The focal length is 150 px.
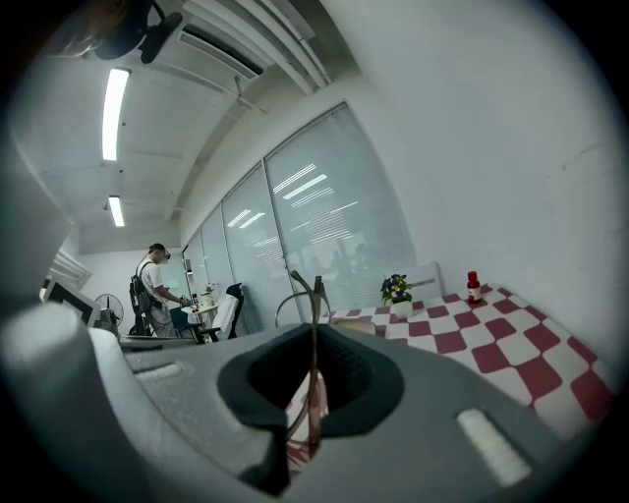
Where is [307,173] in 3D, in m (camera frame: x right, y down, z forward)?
(-0.083, -0.720, 1.265)

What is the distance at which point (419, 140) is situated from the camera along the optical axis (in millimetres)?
764

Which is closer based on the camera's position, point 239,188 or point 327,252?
point 327,252

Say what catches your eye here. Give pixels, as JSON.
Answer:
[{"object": "thin wire-framed glasses", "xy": [313, 292]}]

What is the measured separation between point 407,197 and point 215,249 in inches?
104.19

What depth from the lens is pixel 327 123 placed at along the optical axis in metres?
1.121

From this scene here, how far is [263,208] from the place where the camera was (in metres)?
1.558

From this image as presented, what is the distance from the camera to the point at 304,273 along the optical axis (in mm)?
1351

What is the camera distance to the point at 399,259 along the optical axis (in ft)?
3.080

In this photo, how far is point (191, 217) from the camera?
109.74 inches

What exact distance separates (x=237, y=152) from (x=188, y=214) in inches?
92.66

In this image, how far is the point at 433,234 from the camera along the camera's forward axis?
31.45 inches

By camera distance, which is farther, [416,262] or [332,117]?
[332,117]

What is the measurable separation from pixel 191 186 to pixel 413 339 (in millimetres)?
4331

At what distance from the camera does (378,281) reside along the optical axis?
1.018 meters

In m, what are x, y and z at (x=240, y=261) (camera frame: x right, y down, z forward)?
(-1.007, 0.132, 1.845)

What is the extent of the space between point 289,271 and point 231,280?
115.1 centimetres

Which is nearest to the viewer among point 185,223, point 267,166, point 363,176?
point 363,176
